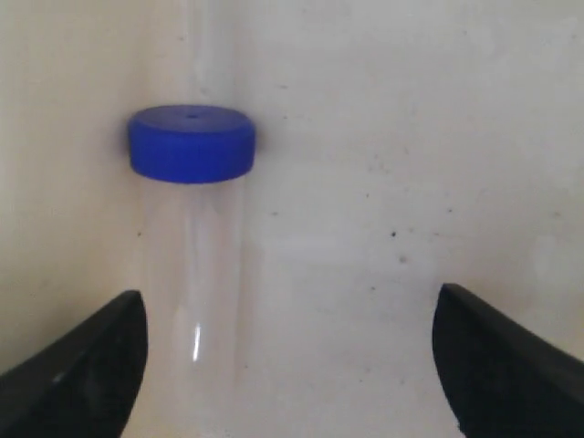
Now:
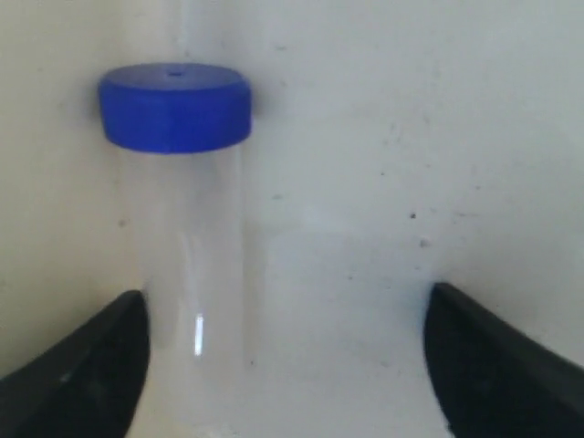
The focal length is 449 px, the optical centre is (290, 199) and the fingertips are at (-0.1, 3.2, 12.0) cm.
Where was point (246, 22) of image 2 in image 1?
[255, 73]
